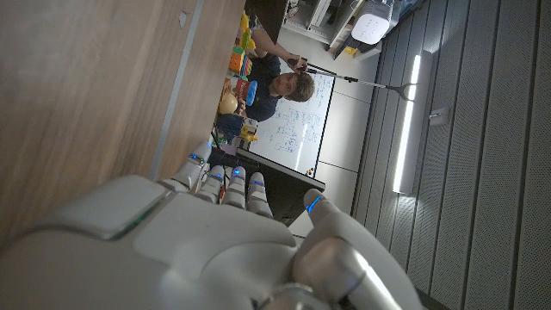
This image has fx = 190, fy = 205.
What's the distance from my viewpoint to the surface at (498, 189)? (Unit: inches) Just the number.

45.7

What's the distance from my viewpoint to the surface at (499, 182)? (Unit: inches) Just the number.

45.8

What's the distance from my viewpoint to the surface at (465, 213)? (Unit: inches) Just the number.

51.6

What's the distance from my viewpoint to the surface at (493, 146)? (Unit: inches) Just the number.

48.5

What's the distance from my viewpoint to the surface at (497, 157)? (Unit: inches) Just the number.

47.3

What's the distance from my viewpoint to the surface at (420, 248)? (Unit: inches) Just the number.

62.1

